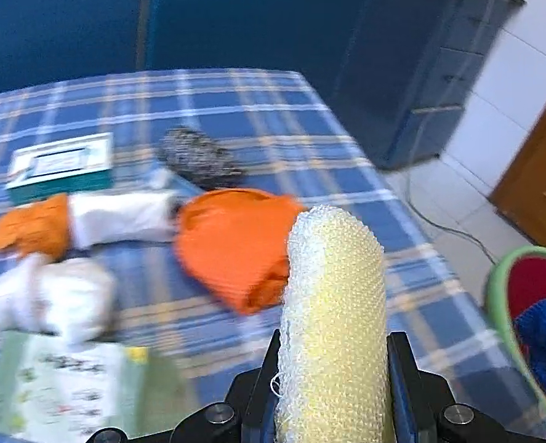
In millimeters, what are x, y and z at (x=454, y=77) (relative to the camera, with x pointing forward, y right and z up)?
(1148, 609, 514)

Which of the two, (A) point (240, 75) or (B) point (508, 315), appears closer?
(B) point (508, 315)

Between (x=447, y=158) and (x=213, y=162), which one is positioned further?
(x=447, y=158)

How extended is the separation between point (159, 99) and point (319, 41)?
0.482m

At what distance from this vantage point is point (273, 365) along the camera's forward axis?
0.090 meters

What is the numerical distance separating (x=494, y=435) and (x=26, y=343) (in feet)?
0.665

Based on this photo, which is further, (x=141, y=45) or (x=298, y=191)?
(x=141, y=45)

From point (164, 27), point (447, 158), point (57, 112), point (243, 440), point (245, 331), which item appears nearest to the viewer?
point (243, 440)

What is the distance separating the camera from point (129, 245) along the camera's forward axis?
0.247 metres

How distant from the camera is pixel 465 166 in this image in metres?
1.441

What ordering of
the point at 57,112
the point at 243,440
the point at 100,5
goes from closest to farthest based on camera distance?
the point at 243,440 → the point at 57,112 → the point at 100,5

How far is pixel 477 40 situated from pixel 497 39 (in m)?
0.166

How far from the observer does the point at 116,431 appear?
0.229 feet

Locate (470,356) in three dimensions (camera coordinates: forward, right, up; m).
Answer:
(0.218, 0.130, -0.091)

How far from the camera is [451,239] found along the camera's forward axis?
117.4 cm

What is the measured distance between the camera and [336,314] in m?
0.094

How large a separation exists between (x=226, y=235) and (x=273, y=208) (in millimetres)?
39

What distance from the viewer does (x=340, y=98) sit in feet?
2.987

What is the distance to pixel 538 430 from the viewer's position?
17.8cm

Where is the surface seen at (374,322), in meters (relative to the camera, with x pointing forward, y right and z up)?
(0.100, 0.028, -0.028)

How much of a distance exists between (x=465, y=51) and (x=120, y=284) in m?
1.271

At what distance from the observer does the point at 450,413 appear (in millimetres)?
69

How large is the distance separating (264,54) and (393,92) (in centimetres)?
49.3
